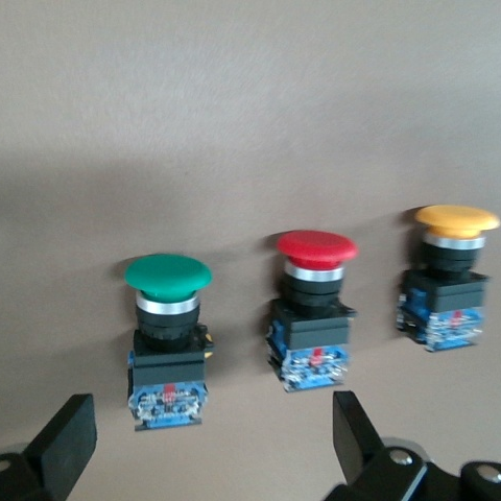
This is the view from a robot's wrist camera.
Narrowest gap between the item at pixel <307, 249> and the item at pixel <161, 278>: 3.5 cm
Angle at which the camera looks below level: 68 deg
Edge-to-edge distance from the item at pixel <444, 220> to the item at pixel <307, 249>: 4.9 cm
